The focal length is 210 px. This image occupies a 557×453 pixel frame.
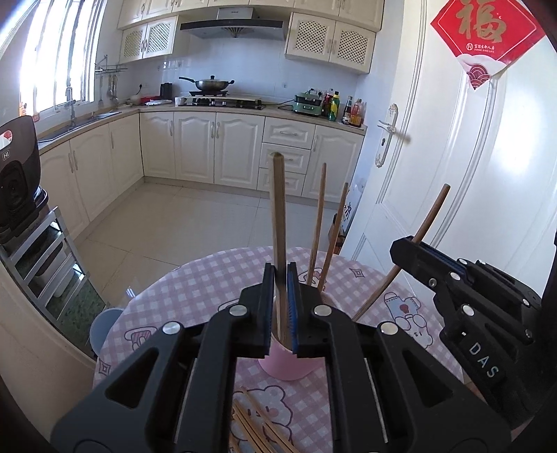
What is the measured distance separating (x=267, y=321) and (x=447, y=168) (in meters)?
0.570

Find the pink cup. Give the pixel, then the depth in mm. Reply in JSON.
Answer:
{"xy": [289, 366], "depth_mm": 171}

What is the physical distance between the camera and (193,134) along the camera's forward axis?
163.9cm

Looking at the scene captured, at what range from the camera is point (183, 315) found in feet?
0.859

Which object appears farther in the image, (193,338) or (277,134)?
(277,134)

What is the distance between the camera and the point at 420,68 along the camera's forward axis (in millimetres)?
459

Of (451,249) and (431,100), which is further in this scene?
(431,100)

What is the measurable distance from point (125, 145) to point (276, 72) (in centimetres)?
156.1

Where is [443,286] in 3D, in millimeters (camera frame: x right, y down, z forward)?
(86, 38, 84)

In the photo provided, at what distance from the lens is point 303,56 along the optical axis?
147.3 cm

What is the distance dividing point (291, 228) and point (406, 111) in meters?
1.192

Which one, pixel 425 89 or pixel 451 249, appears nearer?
pixel 451 249

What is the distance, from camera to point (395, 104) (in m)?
0.613

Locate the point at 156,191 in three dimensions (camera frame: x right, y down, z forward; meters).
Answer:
(-1.159, -0.216, 1.776)

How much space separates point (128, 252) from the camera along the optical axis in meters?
1.142

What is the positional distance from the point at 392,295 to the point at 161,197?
1886 millimetres

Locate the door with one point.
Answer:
[486, 173]

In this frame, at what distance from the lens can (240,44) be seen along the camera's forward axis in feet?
5.246

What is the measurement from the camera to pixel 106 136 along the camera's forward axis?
3.817ft
